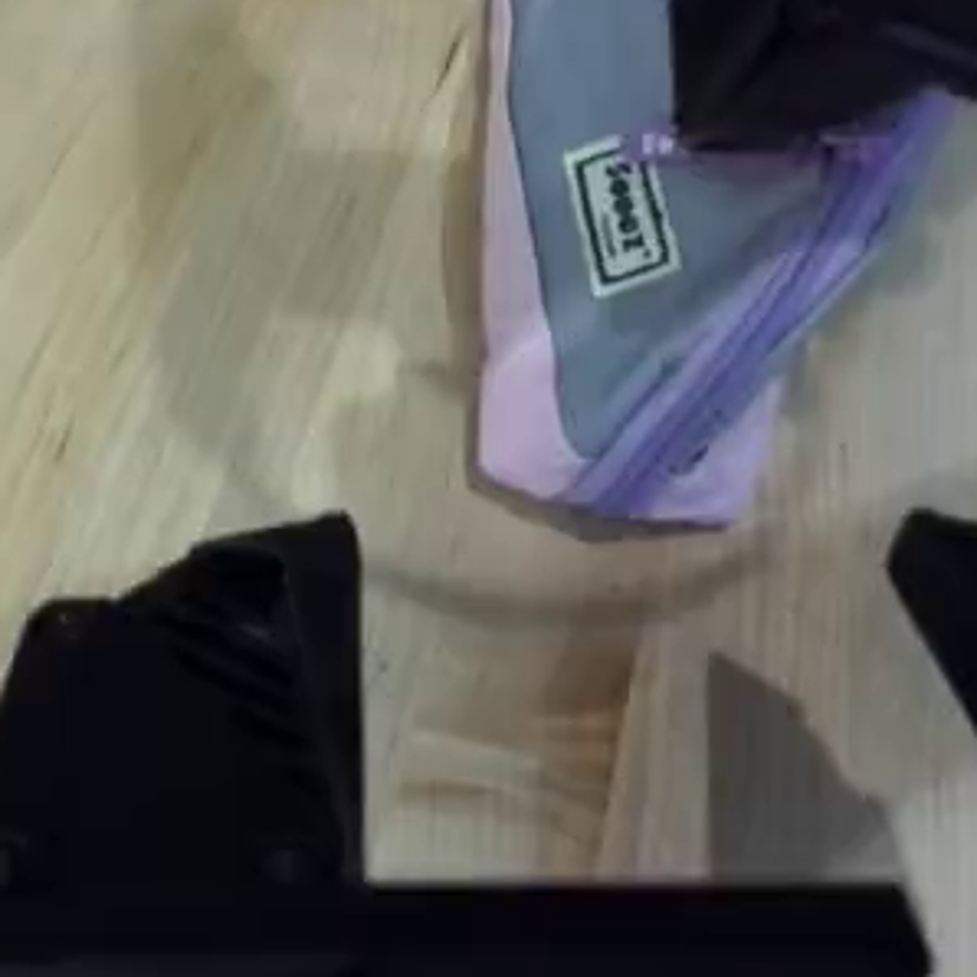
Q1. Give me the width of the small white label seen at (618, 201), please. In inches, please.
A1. 0.8 inches.

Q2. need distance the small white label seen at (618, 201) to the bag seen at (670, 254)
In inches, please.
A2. 0.8 inches.

